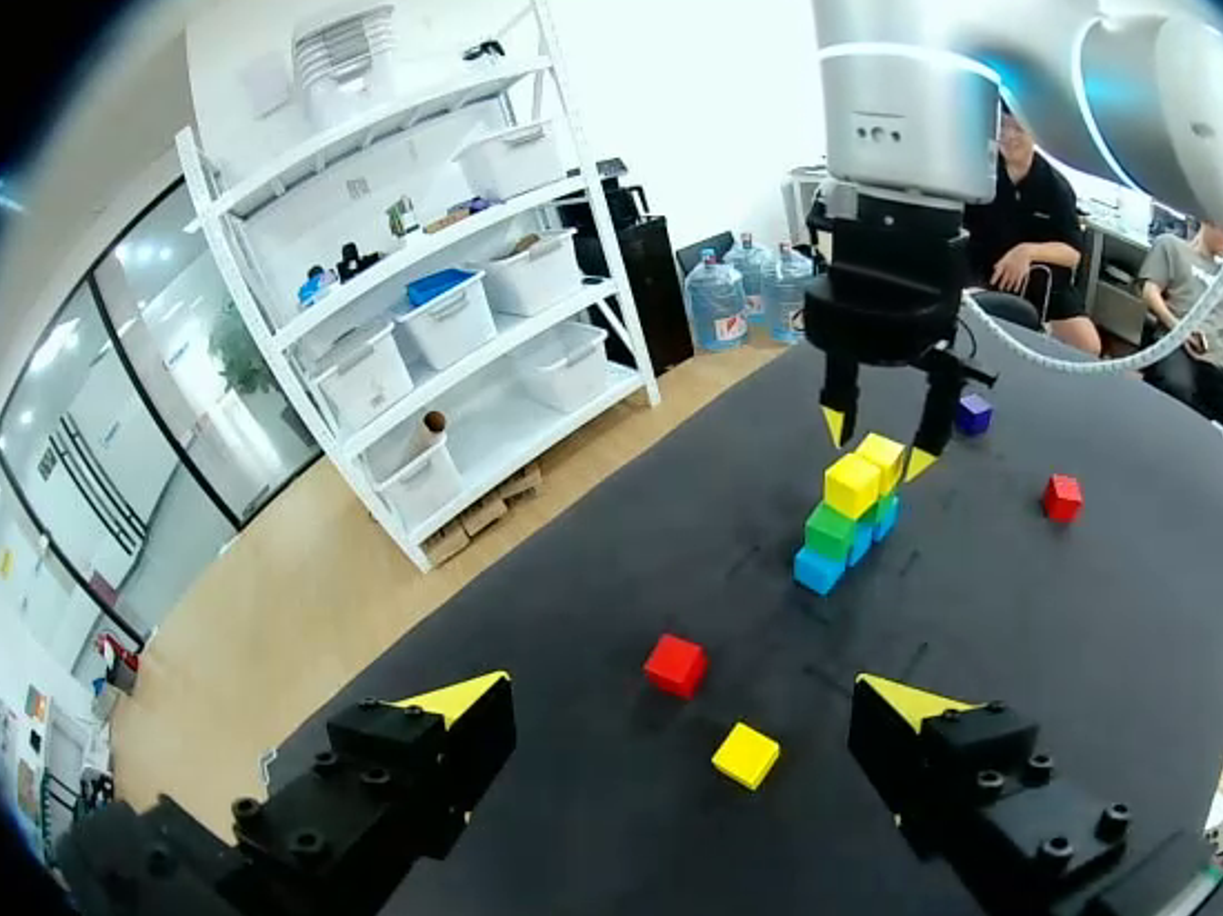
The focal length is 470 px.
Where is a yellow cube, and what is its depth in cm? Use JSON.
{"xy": [743, 757], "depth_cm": 25.1}
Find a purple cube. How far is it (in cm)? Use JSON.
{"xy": [972, 421], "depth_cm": 42.2}
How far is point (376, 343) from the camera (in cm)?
106.0
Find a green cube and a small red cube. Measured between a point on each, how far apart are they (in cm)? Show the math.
Green cube: at (828, 528), depth: about 32.1 cm
Small red cube: at (674, 668), depth: about 30.3 cm
Gap in the image plane: about 14.3 cm
Depth gap = 32.1 - 30.3 = 1.8 cm
Distance = sqrt(gap in the image plane^2 + depth gap^2) = sqrt(14.3^2 + 1.8^2) = 14.4 cm
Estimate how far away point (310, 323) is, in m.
0.93
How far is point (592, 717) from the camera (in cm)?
31.7
